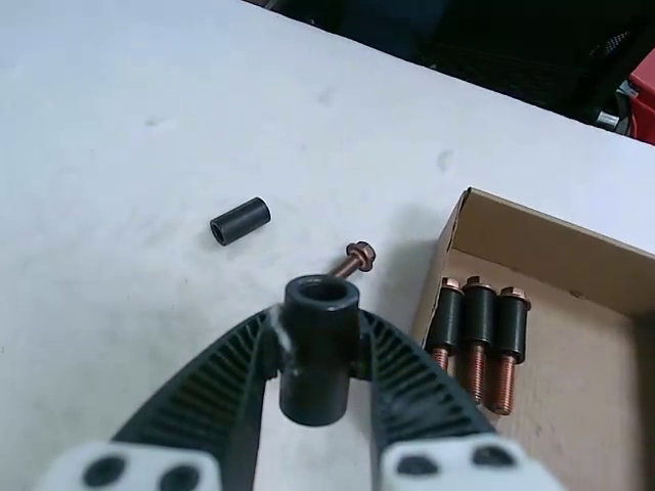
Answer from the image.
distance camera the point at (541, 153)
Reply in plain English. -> The point at (541, 153) sits about 15.0 in away.
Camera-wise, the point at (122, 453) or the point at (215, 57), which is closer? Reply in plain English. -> The point at (122, 453) sits closer.
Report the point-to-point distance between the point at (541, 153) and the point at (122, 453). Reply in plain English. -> I'd say 15.1 in.
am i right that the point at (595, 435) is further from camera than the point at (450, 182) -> no
